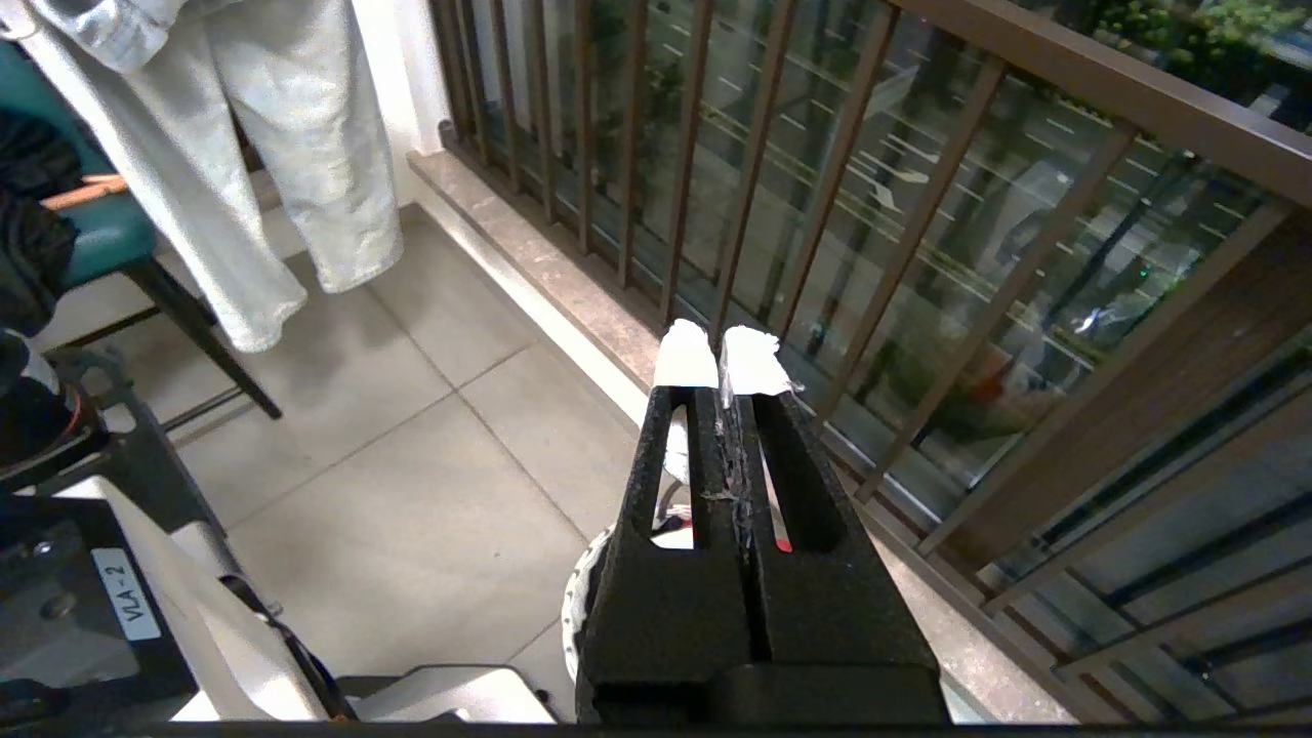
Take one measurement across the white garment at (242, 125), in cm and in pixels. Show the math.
Actual size ≈ 39.9 cm
Edges: (137, 199), (361, 42)
Size in pixels = √((361 - 137)² + (199 - 42)²) = 274 px
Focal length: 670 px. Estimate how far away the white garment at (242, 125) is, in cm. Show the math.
Distance from the camera = focal length × actual size / size in pixels = 670 × 39.9 / 274 = 97.6 cm
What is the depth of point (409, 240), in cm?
192.7
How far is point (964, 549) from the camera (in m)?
1.056
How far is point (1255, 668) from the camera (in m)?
0.781
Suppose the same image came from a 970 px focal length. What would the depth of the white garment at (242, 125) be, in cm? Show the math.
Distance from the camera = focal length × actual size / size in pixels = 970 × 39.9 / 274 = 141.3 cm
